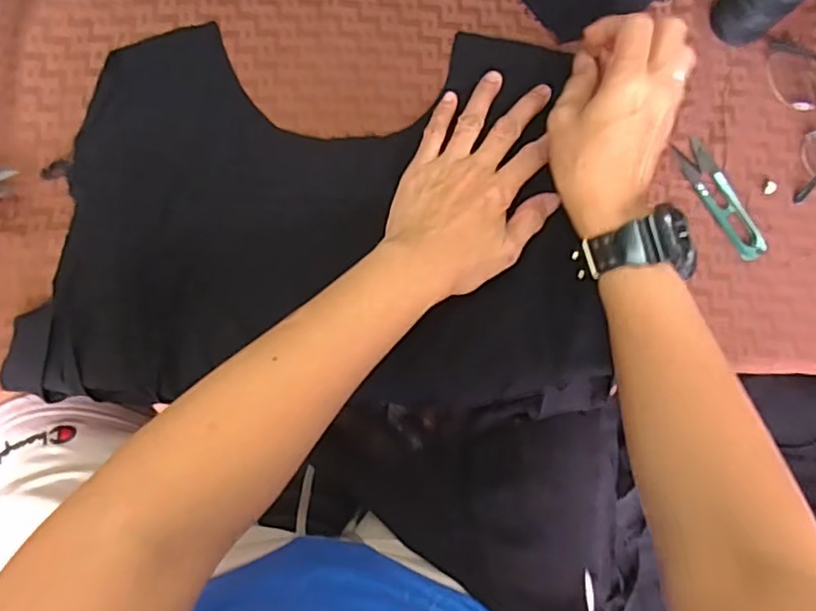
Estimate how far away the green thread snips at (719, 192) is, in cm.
46.4
